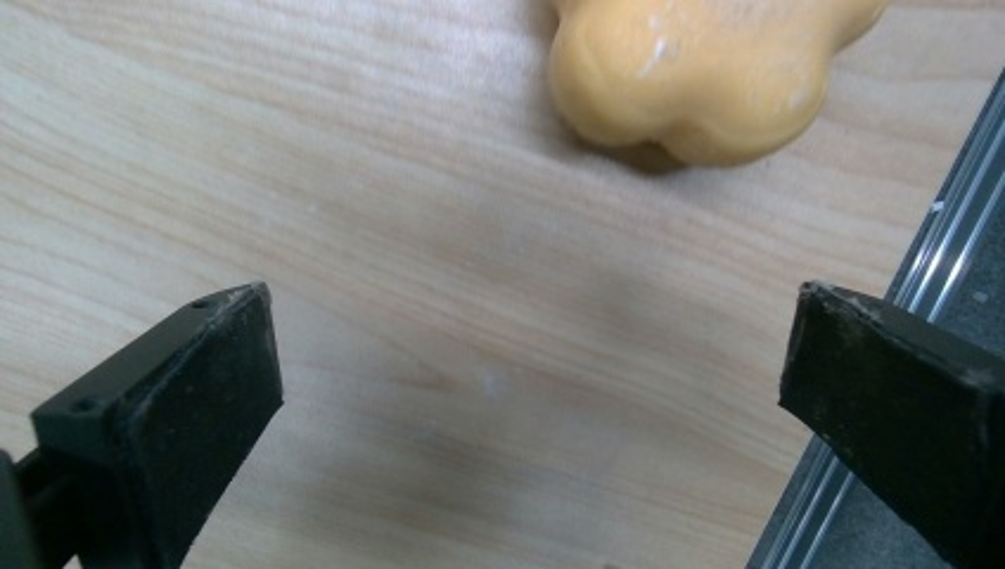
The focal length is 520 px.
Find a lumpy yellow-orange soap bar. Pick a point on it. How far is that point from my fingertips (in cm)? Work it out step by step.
Where the fingertips would meet: pixel (541, 323), depth ~ 11.2 cm
Lumpy yellow-orange soap bar: pixel (712, 72), depth ~ 8.7 cm
Ahead = object depth - fingertip depth = 8.7 - 11.2 = -2.5 cm
Right of the fingertips ~ 2.7 cm
Down from the fingertips ~ -4.4 cm
Distance = sqrt(ahead**2 + right**2 + down**2) = sqrt((-2.5)**2 + 2.7**2 + (-4.4)**2) = 5.7 cm
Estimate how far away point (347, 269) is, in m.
0.123
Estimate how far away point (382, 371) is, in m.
0.128
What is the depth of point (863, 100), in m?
0.122
